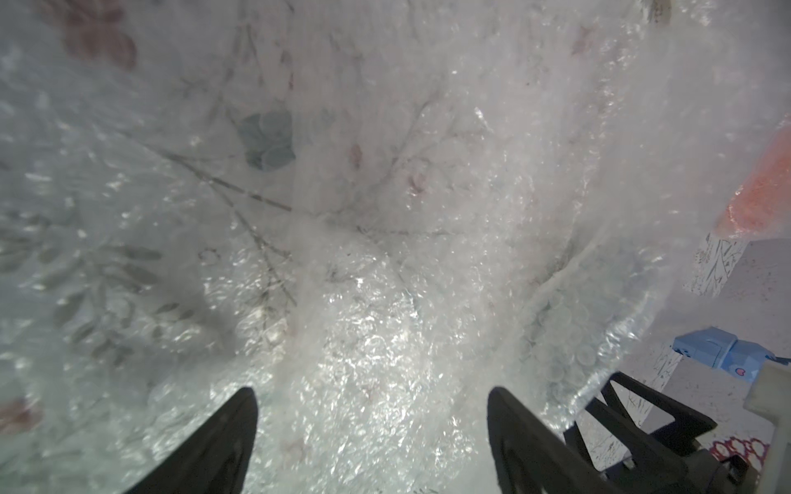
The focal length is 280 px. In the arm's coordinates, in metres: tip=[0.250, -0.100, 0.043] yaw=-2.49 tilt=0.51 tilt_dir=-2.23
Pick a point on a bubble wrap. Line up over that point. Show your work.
Bubble wrap: at (366, 208)
Spot straight below the gripper: (343, 339)
Error right in the picture: about 0.013 m
Error up in the picture: about 0.054 m
Picture right, in the arm's axes = (cos(yaw), sin(yaw)) = (cos(-2.49), sin(-2.49)) = (-0.795, -0.606)
Picture up, in the arm's axes = (-sin(yaw), cos(yaw)) = (0.606, -0.795)
Move = error right * picture right + error up * picture up = 0.013 * (-0.795, -0.606) + 0.054 * (0.606, -0.795) = (0.022, -0.051) m
Target = tip + move = (0.250, -0.100) + (0.022, -0.051) = (0.272, -0.151) m
Length of the move = sqrt(0.022^2 + (-0.051)^2) = 0.056 m
Already lined up (within 0.02 m)? 0.056 >= 0.02, so no
